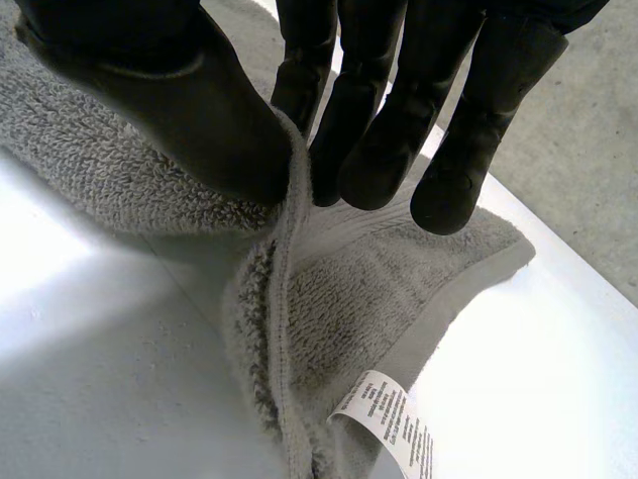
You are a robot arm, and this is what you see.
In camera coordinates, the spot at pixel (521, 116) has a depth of 55 centimeters.
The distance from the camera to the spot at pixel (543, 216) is 57 centimeters.
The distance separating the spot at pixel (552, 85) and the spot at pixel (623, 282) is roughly 28 centimeters.
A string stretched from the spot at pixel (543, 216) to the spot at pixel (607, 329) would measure 21 centimeters.
